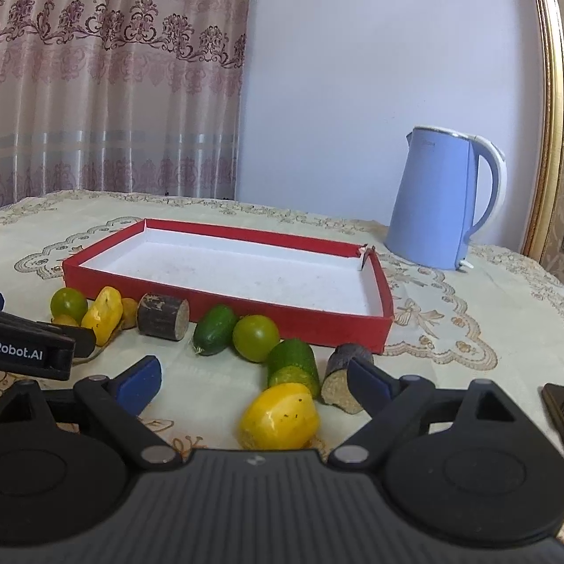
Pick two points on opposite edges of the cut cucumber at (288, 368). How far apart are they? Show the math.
Actual size ~ 3.1 cm
Edges: (268, 369), (316, 367)
Apparent size = sqrt((316 - 268)**2 + (369 - 367)**2) = 48 px
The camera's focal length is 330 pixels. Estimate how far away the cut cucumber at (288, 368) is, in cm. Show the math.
Depth = focal length * actual size / apparent size = 330 * 3.1 / 48 = 21.3 cm
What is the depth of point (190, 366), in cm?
23.1
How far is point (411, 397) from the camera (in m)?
0.072
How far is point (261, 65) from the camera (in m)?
1.254
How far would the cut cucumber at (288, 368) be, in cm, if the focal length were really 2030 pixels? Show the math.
Depth = focal length * actual size / apparent size = 2030 * 3.1 / 48 = 131.1 cm
